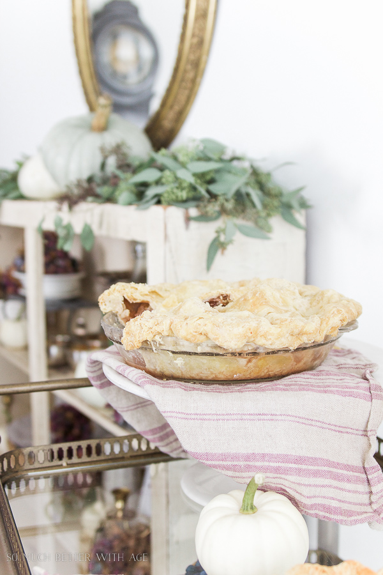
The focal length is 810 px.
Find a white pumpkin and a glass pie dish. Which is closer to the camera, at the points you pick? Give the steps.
White pumpkin: pixel (87, 142), depth ≈ 134.6 cm
Glass pie dish: pixel (218, 356), depth ≈ 82.0 cm
Compare the depths: 82.0 < 134.6
Closer: glass pie dish
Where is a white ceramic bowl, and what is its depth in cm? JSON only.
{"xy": [55, 285], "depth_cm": 166.8}
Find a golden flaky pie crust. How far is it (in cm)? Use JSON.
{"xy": [235, 318], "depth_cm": 82.3}
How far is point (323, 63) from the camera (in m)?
1.156
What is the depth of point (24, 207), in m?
1.482
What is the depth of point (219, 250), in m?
1.148
